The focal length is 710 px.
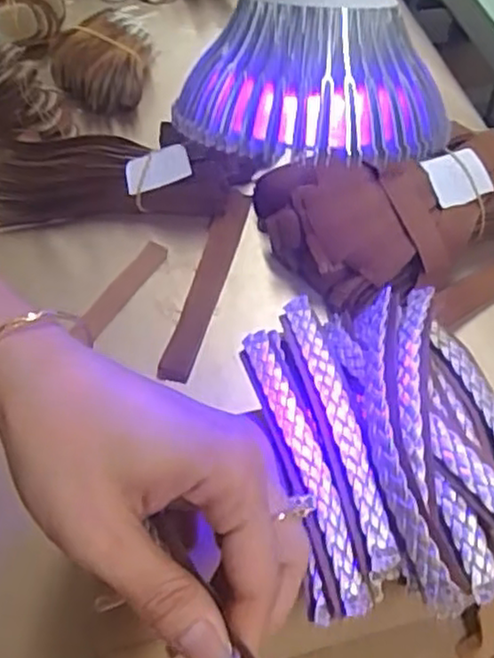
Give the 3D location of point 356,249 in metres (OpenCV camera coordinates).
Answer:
(0.073, -0.053, 0.471)

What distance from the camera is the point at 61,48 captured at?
0.600 m

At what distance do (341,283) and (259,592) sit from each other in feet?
0.953

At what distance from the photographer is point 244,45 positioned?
21.1 centimetres

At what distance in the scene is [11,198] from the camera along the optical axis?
0.534m

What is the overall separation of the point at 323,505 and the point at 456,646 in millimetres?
139

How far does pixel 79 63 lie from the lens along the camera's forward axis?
0.583m

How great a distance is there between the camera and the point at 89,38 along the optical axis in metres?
0.604

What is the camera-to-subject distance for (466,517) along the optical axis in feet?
0.960

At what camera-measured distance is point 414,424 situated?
0.301 meters

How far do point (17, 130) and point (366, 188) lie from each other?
0.932 ft

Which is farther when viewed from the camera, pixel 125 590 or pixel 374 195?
pixel 374 195

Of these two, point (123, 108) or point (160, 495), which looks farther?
point (123, 108)

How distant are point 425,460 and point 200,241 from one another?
0.285 metres

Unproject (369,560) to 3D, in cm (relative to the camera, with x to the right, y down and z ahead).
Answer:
(5.0, 9.4, 28.9)

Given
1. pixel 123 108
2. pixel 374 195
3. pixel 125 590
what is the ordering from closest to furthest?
1. pixel 125 590
2. pixel 374 195
3. pixel 123 108

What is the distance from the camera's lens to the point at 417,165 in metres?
0.483

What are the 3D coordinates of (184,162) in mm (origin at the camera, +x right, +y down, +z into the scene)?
(-45, -120, 510)

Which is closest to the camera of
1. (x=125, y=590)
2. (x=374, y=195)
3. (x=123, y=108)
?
(x=125, y=590)

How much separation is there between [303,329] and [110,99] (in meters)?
0.346

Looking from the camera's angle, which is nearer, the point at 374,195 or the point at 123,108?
the point at 374,195

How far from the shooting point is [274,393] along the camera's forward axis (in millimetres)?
329

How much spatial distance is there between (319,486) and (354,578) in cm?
3.9
